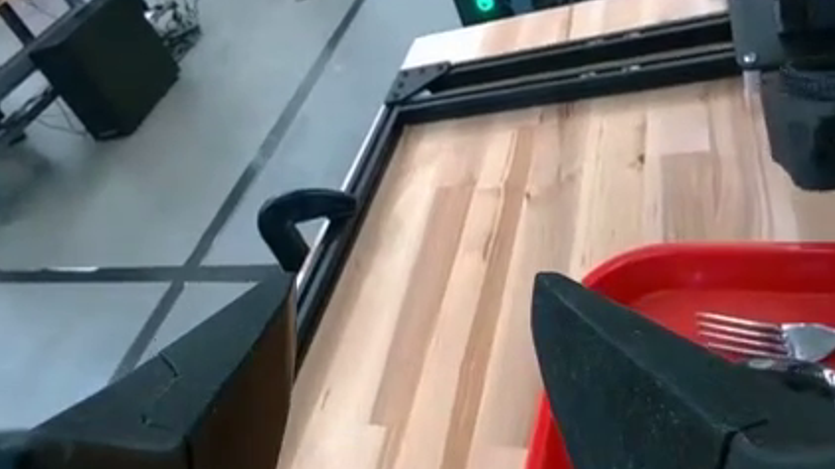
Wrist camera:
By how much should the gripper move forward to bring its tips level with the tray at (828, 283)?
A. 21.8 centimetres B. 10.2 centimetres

A

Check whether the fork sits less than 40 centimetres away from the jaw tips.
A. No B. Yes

B

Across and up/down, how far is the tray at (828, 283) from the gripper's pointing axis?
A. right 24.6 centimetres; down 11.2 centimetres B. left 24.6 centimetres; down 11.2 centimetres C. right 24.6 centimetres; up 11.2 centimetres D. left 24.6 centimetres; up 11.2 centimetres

A

